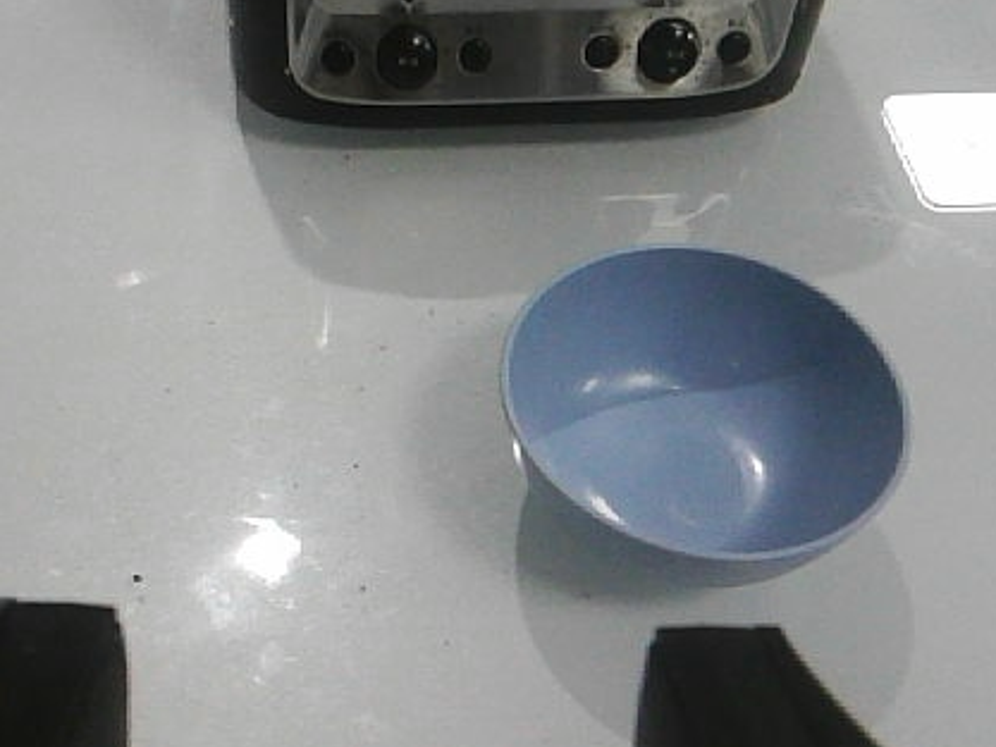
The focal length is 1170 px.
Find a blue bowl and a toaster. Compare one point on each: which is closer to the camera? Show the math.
Blue bowl: at (693, 394), depth: about 45.2 cm
Toaster: at (376, 13), depth: about 50.1 cm
Comparison: 45.2 < 50.1
Closer: blue bowl
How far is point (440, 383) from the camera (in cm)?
46.4
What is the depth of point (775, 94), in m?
0.546
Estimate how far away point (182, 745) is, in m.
0.371
